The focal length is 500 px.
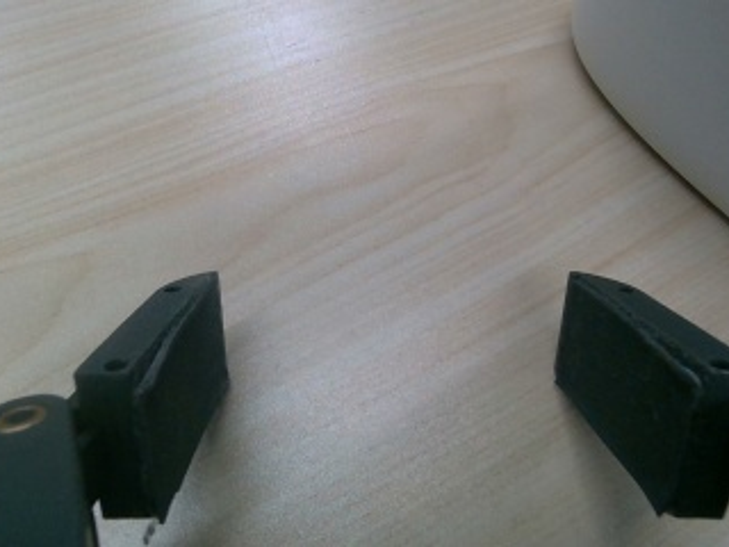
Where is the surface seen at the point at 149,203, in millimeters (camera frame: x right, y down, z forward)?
(-59, -19, 133)

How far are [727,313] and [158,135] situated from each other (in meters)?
0.161

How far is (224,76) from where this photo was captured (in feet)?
0.519

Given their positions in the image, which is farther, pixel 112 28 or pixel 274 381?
pixel 112 28

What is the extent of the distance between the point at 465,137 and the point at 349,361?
7.8 cm

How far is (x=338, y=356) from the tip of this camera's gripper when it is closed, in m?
0.016

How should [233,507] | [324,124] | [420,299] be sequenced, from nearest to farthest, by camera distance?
[233,507] → [420,299] → [324,124]

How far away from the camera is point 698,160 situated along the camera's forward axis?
139mm

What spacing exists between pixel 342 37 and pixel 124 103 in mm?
75

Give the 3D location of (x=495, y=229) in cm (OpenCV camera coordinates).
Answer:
(3.5, -1.2, 13.4)

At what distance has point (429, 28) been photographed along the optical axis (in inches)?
6.84

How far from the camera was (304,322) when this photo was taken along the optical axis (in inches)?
4.67

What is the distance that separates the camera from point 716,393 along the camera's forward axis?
0.063 metres

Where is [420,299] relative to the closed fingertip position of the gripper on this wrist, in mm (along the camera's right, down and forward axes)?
(9, -1, 9)

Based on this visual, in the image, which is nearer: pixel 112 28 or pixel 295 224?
pixel 295 224

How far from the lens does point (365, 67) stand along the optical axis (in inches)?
6.42

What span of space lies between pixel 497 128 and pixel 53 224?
13.0 cm

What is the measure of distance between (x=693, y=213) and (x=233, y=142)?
132 millimetres

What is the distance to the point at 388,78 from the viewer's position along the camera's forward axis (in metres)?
0.161

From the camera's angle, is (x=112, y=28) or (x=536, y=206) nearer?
(x=536, y=206)

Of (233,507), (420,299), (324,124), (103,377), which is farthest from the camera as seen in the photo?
(324,124)

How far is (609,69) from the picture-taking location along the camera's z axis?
155 mm

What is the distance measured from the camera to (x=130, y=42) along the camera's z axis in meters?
0.165

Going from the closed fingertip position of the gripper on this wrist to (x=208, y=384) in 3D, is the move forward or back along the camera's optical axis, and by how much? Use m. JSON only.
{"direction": "back", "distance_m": 0.027}

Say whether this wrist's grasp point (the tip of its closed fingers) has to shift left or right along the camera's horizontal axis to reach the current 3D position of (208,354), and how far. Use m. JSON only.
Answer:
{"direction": "left", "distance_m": 0.033}

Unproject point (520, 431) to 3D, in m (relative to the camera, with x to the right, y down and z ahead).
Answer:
(0.034, 0.034, 0.108)

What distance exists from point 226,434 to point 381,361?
0.038m
